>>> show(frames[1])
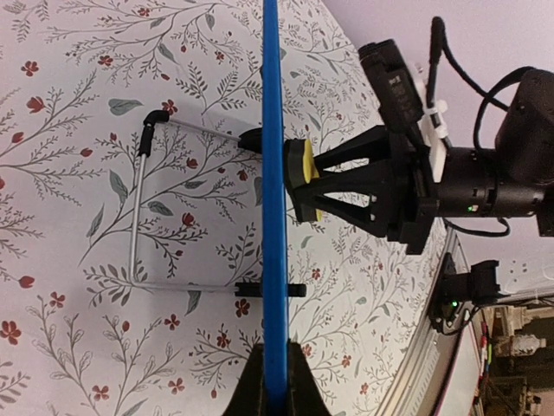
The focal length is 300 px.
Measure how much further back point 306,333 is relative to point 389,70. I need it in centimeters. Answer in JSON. {"estimate_cm": 15.6}
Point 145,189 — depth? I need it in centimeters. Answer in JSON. {"estimate_cm": 22.8}
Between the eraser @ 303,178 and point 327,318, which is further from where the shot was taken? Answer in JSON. {"estimate": "point 327,318"}
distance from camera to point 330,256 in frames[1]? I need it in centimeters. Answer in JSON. {"estimate_cm": 34.8}
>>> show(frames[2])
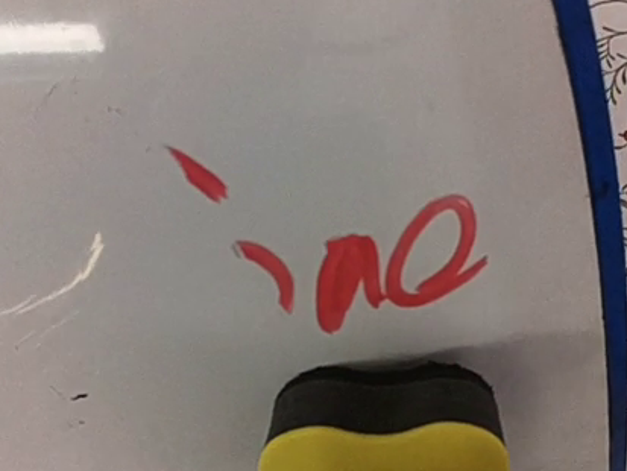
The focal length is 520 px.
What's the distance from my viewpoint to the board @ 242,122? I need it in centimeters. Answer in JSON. {"estimate_cm": 6.5}
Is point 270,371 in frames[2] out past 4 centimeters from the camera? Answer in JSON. {"estimate": true}
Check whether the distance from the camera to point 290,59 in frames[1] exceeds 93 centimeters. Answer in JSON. {"estimate": false}
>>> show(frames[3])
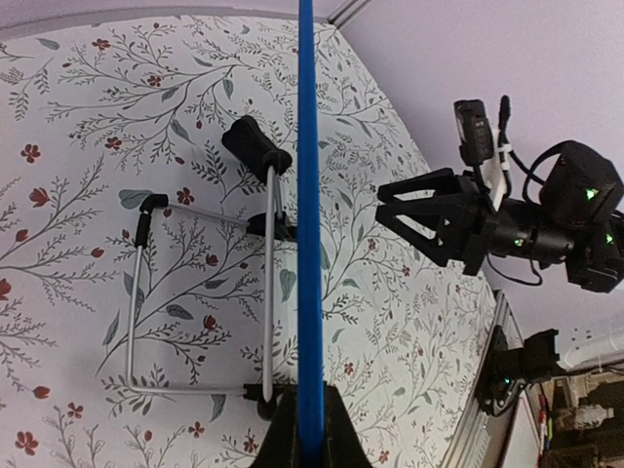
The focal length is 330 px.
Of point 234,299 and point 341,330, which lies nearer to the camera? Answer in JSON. {"estimate": "point 234,299"}
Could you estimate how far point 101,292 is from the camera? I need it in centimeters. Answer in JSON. {"estimate_cm": 20.5}
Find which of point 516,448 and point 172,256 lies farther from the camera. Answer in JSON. {"estimate": "point 516,448"}
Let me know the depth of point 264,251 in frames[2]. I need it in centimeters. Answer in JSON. {"estimate_cm": 7.3}
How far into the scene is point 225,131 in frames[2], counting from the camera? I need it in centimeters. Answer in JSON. {"estimate_cm": 6.5}
